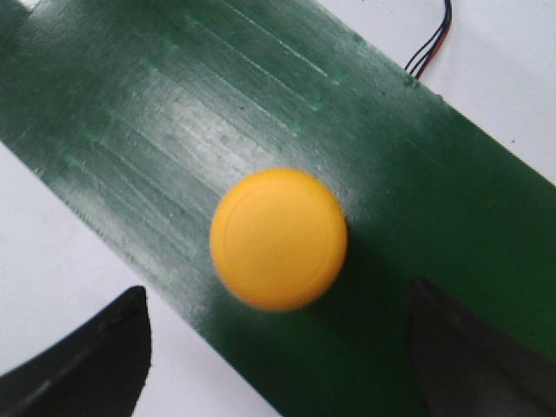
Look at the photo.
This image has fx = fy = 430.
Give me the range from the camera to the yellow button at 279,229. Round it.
About 12 centimeters
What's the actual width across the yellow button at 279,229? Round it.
About 4 centimeters
